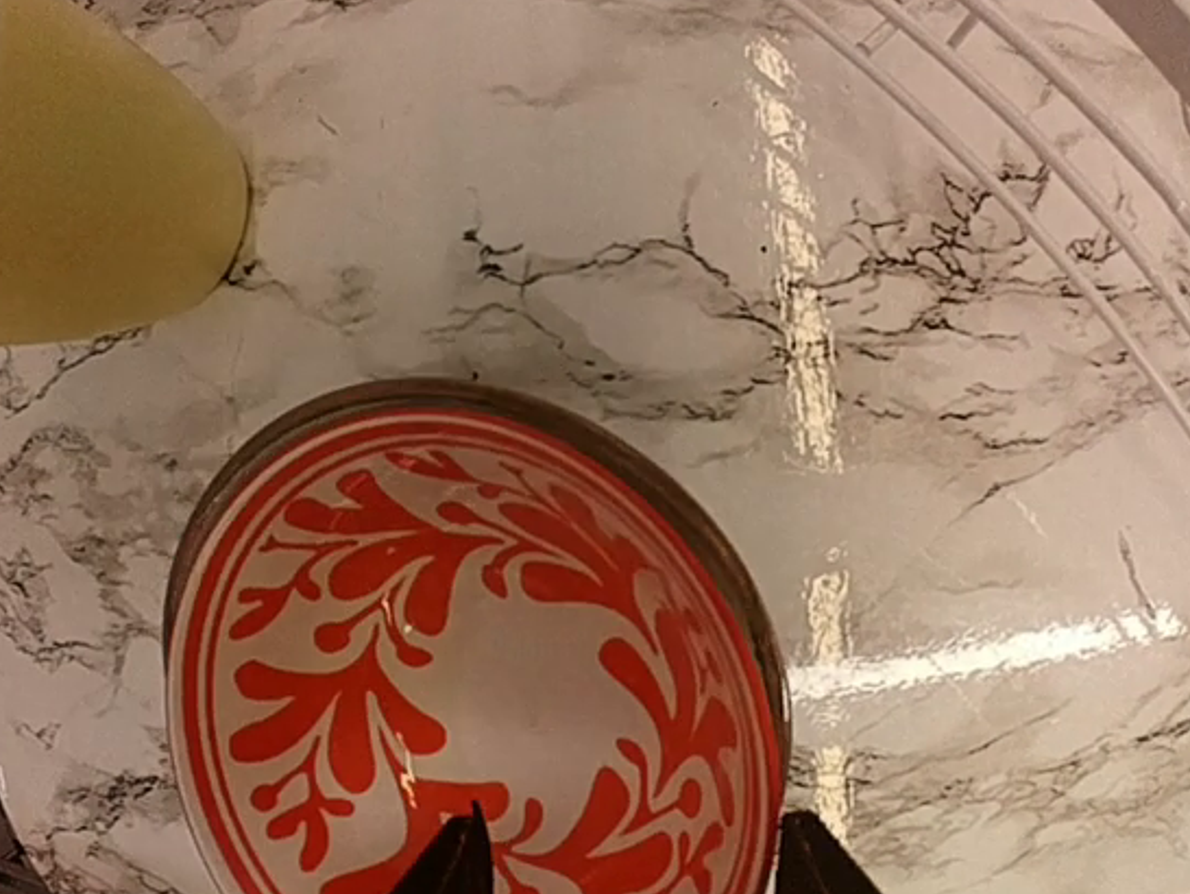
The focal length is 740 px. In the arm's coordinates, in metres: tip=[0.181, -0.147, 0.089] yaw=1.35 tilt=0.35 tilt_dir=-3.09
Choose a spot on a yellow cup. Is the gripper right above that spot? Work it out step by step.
Yellow cup: pixel (81, 190)
Going straight down, the gripper lands at: (667, 652)
Offset right in the image: about -0.105 m
Offset up in the image: about 0.107 m
Image right, in the arm's axes = (cos(yaw), sin(yaw)) = (cos(1.35), sin(1.35)) = (0.219, 0.976)
Image up, in the arm's axes = (-sin(yaw), cos(yaw)) = (-0.976, 0.219)
Move = offset right * image right + offset up * image up = -0.105 * (0.219, 0.976) + 0.107 * (-0.976, 0.219) = (-0.127, -0.079) m
New position = tip + move = (0.181, -0.147) + (-0.127, -0.079) = (0.054, -0.226) m
Length of the move = sqrt((-0.127)^2 + (-0.079)^2) = 0.150 m
Lined up (within 0.02 m)? 0.150 >= 0.02, so no
